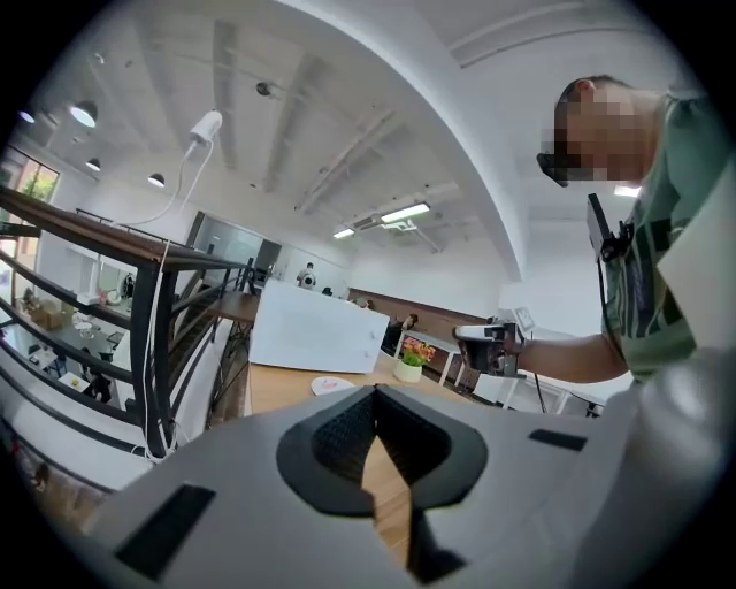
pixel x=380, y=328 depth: 0.67 m
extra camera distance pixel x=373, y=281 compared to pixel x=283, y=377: 5.29 m
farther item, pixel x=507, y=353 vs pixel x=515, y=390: pixel x=515, y=390
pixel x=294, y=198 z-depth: 4.95 m
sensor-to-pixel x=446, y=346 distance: 2.89 m
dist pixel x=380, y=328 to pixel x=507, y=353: 0.45 m
